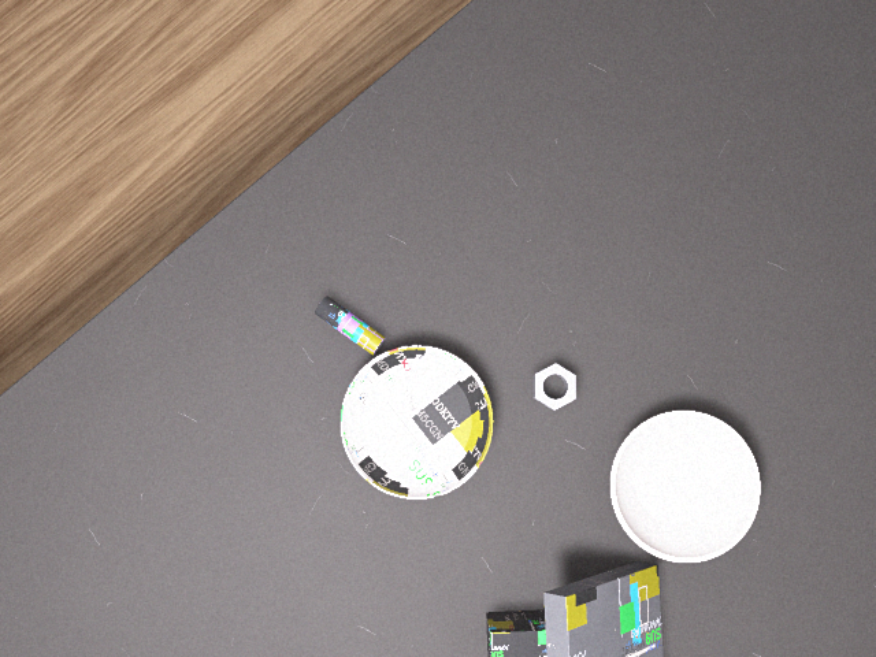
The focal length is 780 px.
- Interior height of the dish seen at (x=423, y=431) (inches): 1 inch
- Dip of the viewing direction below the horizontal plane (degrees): 86 degrees
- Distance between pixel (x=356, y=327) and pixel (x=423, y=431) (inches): 5 inches
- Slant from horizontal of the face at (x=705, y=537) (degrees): 45 degrees
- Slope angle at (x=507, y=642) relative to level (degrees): 0 degrees
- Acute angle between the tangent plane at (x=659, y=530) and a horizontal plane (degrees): 39 degrees
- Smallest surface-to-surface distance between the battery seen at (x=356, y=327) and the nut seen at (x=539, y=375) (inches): 6 inches
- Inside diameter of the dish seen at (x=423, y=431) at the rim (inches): 5 inches
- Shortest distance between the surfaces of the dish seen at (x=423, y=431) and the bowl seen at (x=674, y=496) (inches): 5 inches
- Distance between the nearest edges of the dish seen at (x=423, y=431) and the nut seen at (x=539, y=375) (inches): 2 inches
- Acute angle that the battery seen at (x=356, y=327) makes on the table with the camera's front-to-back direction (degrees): 59 degrees
